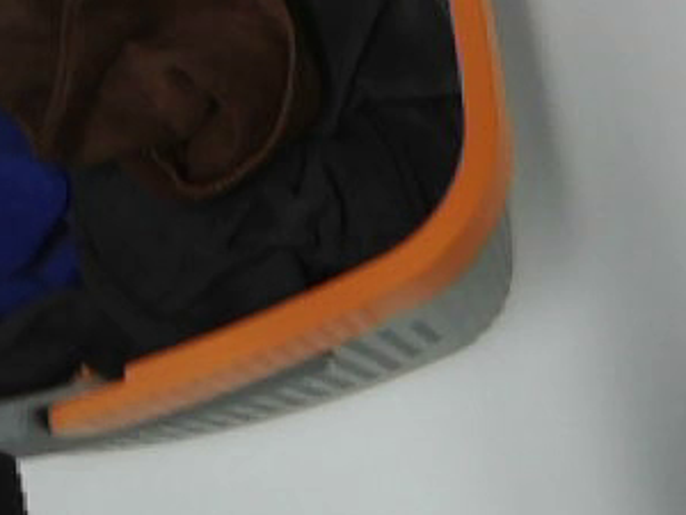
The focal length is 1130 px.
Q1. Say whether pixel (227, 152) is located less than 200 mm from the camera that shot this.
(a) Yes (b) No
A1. b

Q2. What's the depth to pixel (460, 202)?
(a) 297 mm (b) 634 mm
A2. a

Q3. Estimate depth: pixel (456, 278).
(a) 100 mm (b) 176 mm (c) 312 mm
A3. c

